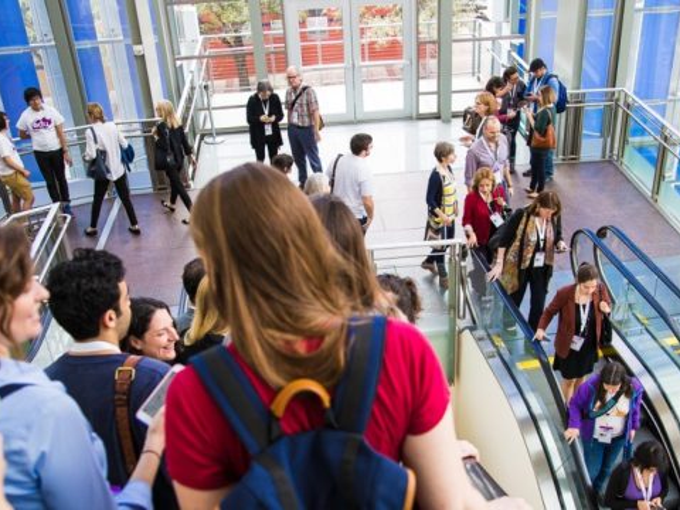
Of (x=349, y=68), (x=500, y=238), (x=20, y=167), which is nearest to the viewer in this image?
(x=500, y=238)

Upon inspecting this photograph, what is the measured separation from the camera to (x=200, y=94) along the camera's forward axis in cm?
1223

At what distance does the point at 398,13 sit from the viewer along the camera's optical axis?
1224 cm

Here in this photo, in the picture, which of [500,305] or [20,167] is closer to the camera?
[500,305]

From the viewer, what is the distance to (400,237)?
8264 mm

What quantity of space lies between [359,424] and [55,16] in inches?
368

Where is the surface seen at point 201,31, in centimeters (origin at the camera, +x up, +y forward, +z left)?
(391, 1245, 241)

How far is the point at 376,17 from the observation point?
1229 centimetres

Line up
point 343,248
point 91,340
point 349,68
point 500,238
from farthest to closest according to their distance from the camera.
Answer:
1. point 349,68
2. point 500,238
3. point 91,340
4. point 343,248

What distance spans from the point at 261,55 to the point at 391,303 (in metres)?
11.0

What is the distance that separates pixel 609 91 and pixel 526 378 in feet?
16.2

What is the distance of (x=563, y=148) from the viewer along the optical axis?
9875 mm

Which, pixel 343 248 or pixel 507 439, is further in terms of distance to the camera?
pixel 507 439

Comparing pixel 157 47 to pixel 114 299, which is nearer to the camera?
pixel 114 299

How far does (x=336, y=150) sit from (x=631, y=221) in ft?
16.1

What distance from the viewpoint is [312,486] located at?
1249mm

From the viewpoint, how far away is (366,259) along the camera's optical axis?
60.3 inches

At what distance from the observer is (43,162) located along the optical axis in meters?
8.36

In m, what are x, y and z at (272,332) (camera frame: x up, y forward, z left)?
(-0.13, 1.23, 0.12)

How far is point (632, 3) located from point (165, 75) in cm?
681

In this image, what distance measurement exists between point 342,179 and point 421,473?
543cm

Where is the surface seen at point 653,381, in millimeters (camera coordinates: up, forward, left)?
(-1191, 6465, -2946)

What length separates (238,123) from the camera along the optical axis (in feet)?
42.4
